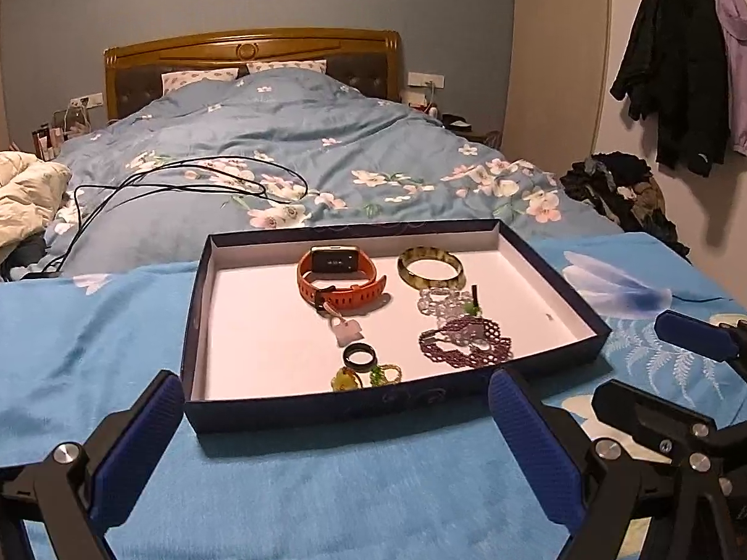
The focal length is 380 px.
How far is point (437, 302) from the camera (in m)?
0.30
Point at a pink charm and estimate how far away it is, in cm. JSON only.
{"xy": [346, 330], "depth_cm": 26.7}
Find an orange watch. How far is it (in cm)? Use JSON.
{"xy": [325, 260], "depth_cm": 32.9}
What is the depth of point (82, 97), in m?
1.90
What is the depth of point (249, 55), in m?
1.93
